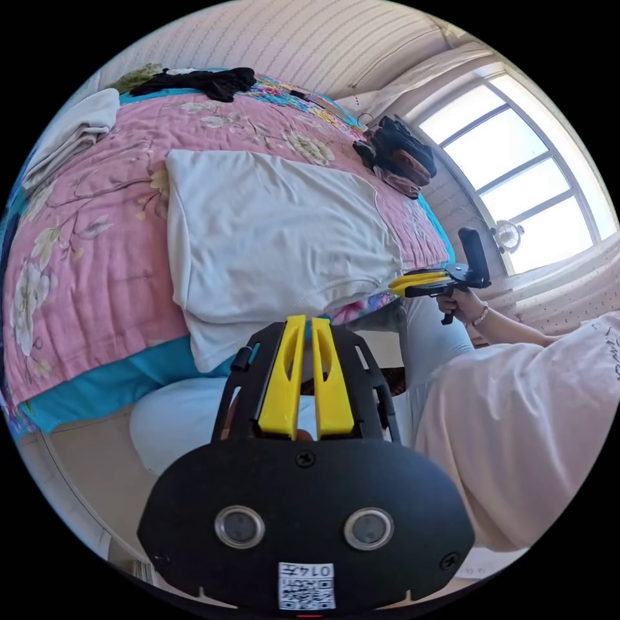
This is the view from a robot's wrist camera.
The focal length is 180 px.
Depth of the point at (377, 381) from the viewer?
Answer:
77 millimetres
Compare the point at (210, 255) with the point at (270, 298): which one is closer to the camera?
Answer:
the point at (210, 255)
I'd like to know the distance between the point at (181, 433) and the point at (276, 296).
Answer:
203 millimetres
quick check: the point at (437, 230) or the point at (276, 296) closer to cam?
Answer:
the point at (276, 296)
